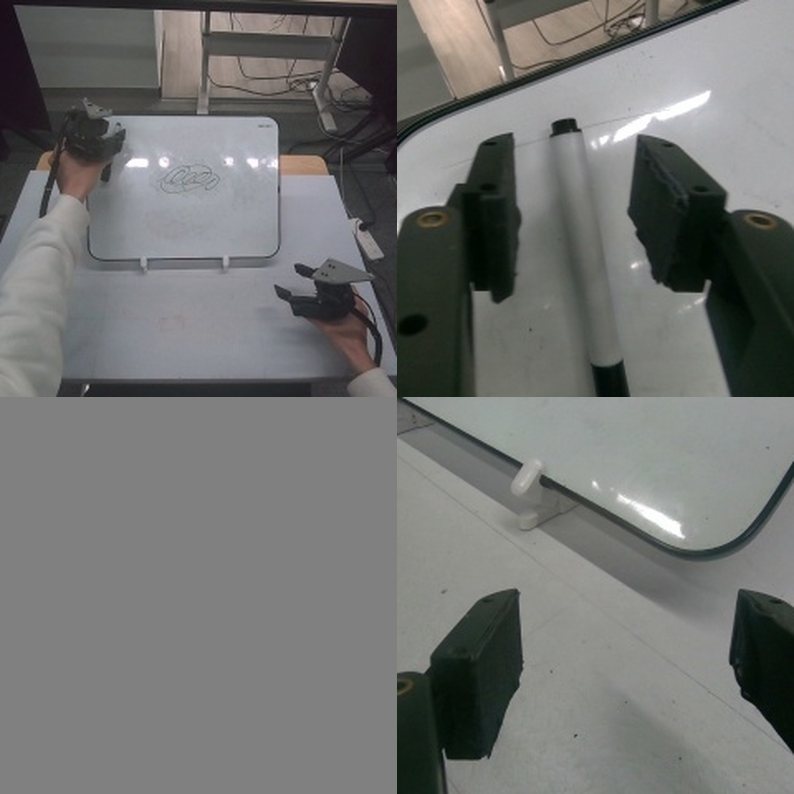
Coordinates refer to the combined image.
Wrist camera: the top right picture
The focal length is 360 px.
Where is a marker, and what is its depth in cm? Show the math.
Pixel: (583, 249)
Opposite edges: (572, 261), (602, 256)
Span in pixels = √((602 − 572)² + (261 − 256)²) = 30 px
Physical span ≈ 1.0 cm
Depth = focal length × physical span ÷ span in pixels = 360 × 1.0 ÷ 30 = 12.0 cm
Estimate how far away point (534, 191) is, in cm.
11.7
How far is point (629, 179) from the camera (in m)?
0.121
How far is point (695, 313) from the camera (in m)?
0.122
